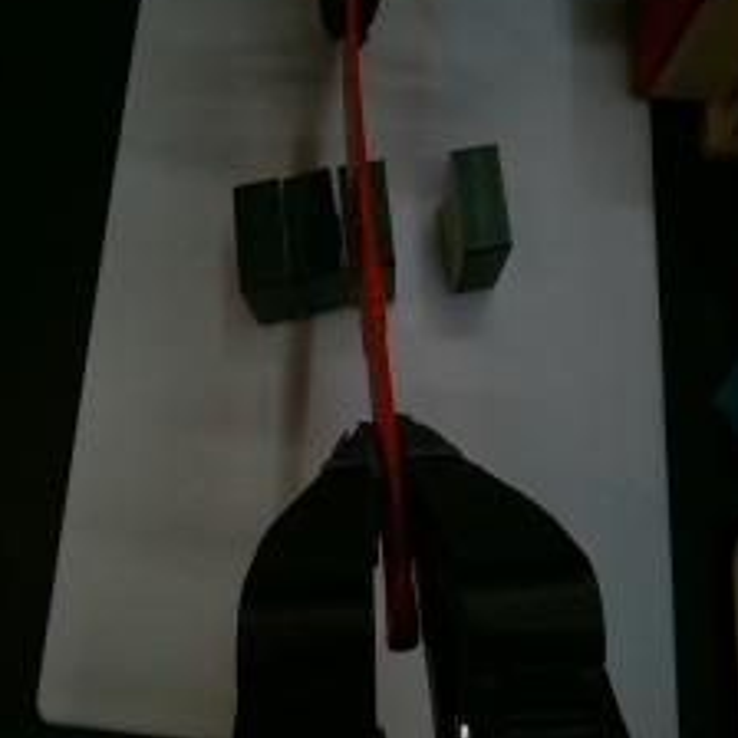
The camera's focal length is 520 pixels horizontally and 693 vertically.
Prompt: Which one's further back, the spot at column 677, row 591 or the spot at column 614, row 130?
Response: spot at column 614, row 130

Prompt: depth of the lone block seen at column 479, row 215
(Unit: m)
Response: 0.21

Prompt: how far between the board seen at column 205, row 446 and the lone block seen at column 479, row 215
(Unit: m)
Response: 0.15

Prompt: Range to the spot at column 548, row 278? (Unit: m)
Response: 0.25

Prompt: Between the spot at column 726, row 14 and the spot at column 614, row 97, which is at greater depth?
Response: spot at column 614, row 97

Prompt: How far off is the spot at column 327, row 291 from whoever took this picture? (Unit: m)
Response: 0.23

